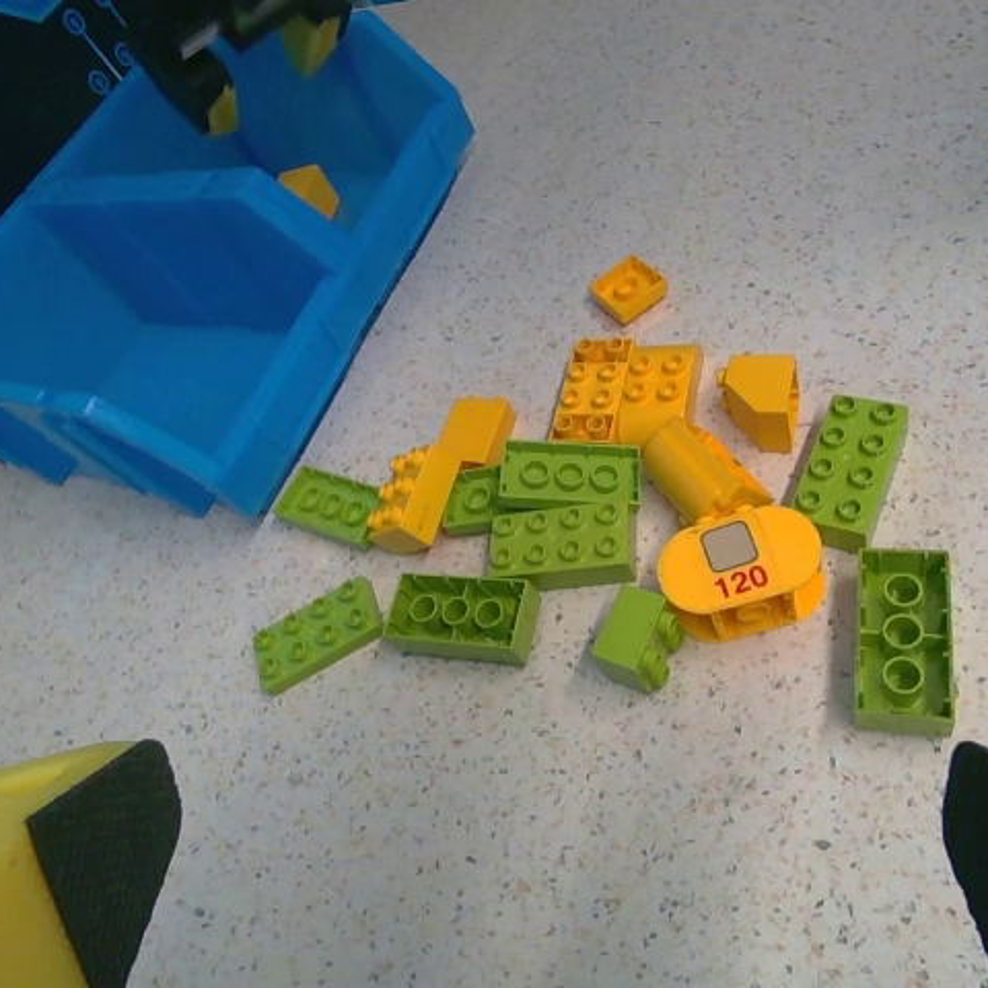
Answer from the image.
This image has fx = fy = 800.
Suppose the green brick near [906, 690] leans over sideways onto the small green lego near [315, 637]. Which side of the green brick near [906, 690] should be propped, right or left, camera's view?
Answer:
left
If the green brick near [906, 690] and the small green lego near [315, 637] were packed in a box in reverse order from how the photo shows them, which side would the green brick near [906, 690] be on, left or right?
Answer:
left
After mirroring the image left-to-right, is the blue rectangular plastic bin near [151, 330] on the right or left side?
Answer:
right
